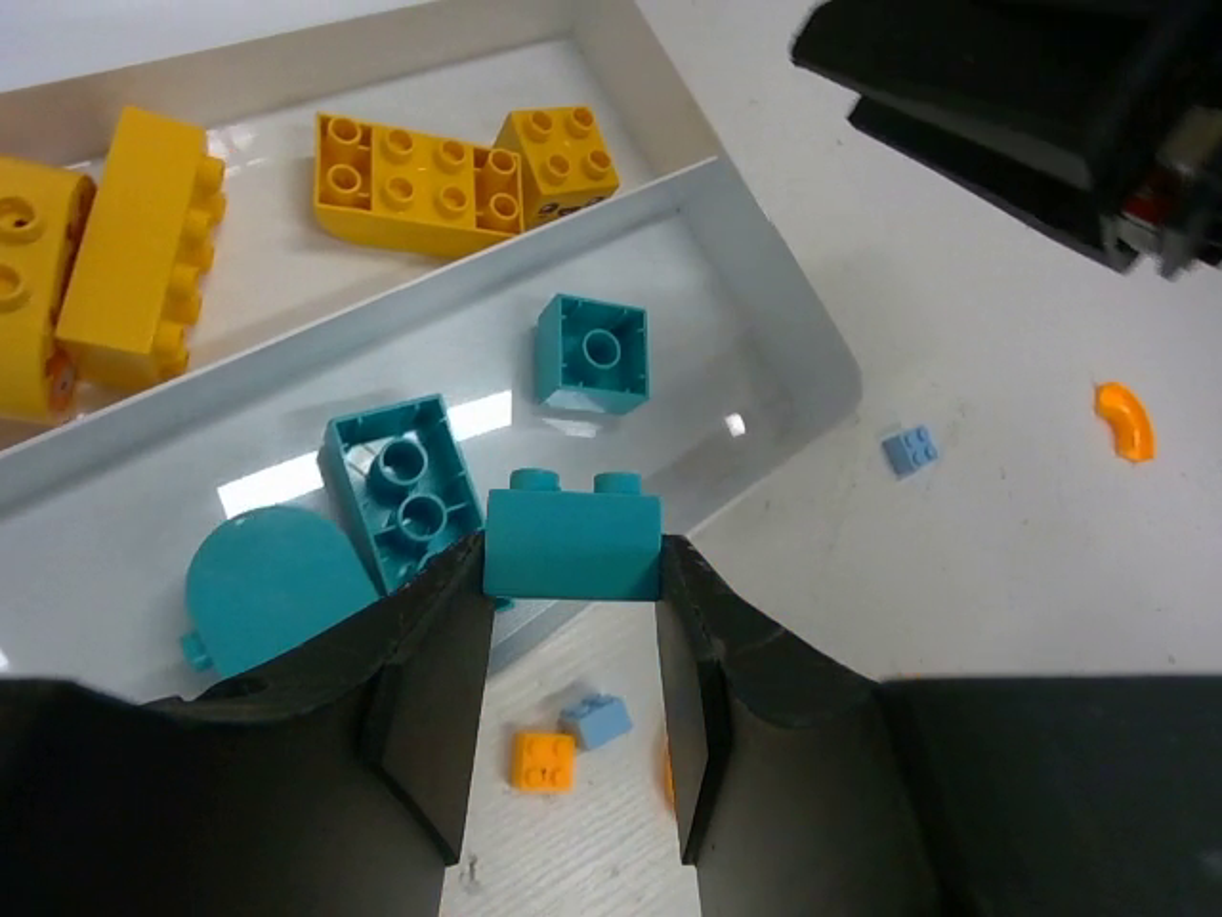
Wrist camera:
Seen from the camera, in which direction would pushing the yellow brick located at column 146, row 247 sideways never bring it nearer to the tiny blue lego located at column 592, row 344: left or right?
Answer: left
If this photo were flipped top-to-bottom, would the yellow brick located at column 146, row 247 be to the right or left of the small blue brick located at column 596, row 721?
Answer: left
